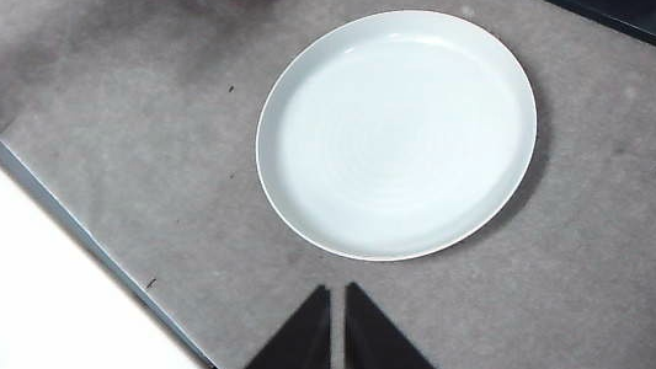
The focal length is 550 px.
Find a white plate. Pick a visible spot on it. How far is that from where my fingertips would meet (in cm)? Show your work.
Where the fingertips would meet: pixel (339, 302), depth ≈ 12.3 cm
White plate: pixel (396, 128), depth ≈ 38.0 cm
Ahead = object depth - fingertip depth = 38.0 - 12.3 = 25.7 cm
Right of the fingertips ≈ 4.2 cm
Down from the fingertips ≈ -5.8 cm
Straight-line distance = √(ahead² + right² + down²) = √(25.7² + 4.2² + (-5.8)²) = 26.7 cm
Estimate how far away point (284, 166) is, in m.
0.388
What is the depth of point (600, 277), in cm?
31.1
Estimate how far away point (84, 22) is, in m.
0.518
